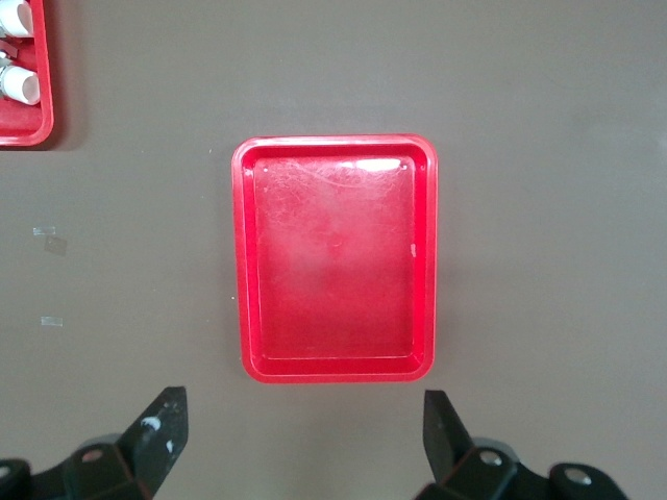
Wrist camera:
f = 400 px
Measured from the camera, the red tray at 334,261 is 56.4 centimetres away.
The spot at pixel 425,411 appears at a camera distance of 14.4 centimetres.
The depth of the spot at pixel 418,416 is 59.6 centimetres.
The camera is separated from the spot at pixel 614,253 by 56.1 centimetres.
